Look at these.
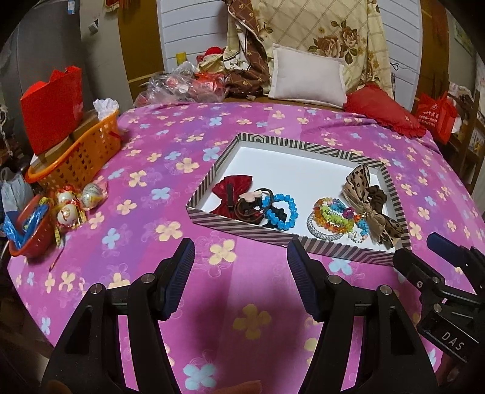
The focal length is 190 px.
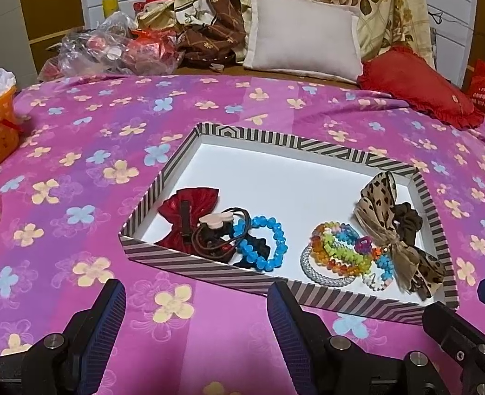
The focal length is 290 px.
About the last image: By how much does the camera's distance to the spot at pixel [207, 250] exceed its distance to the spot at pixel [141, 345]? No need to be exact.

0.05 meters

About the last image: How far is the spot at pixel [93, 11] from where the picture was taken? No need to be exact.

0.92 meters

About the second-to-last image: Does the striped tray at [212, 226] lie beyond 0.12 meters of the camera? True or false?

true

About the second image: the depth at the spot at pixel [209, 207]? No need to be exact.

0.30 meters

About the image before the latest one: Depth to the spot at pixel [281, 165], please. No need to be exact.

0.36 meters

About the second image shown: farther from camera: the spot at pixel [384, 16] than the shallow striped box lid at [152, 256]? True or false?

true

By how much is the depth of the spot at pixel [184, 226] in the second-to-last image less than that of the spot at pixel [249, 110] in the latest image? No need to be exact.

0.26 meters

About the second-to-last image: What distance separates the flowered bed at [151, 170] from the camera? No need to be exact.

0.35 meters

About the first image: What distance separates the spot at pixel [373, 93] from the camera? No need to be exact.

0.63 meters

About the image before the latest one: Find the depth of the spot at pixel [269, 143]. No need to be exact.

0.38 meters

